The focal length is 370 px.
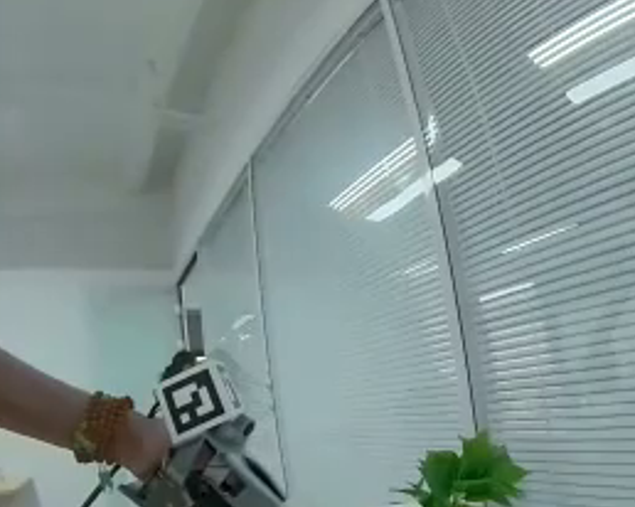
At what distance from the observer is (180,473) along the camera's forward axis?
0.306 meters

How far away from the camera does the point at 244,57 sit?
239.9 cm

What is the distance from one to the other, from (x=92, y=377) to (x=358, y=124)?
118.36 inches

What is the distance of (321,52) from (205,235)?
1.649m

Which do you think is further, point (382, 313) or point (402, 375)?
point (382, 313)

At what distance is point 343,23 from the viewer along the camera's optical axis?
1380 millimetres

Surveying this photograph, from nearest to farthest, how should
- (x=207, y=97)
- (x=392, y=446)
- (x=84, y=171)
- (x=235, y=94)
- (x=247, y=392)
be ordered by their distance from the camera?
(x=392, y=446) < (x=247, y=392) < (x=235, y=94) < (x=207, y=97) < (x=84, y=171)

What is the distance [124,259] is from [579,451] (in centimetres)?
380.7

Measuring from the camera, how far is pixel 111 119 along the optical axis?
3019 millimetres

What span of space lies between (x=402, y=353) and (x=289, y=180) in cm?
98.2

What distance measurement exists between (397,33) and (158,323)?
10.242 ft

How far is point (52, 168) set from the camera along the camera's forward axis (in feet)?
10.898

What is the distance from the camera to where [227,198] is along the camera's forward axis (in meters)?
2.374

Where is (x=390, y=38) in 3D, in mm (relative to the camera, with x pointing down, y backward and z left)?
(-677, -1143, -202)

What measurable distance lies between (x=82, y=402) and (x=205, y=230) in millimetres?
2488

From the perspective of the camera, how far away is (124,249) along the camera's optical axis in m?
3.562

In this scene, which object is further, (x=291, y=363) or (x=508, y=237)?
(x=291, y=363)

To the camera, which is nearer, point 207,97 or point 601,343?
point 601,343

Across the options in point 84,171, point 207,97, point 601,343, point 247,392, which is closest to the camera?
point 601,343

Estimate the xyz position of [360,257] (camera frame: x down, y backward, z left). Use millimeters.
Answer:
(9, -1188, -133)

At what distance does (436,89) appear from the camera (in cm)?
99.4

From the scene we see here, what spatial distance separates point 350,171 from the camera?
1.293 m

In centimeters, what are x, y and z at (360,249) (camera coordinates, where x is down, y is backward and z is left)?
(-1.4, -119.2, -13.3)
